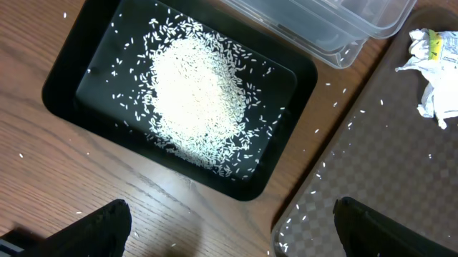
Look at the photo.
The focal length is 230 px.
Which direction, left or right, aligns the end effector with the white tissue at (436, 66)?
Right.
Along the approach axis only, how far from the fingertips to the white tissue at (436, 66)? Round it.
About 0.22 metres.
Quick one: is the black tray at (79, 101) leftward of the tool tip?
Yes.
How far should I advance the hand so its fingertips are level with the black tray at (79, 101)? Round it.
About 0.20 metres.
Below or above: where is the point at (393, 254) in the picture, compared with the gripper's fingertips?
Below.
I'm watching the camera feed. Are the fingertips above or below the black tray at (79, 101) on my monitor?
Below.
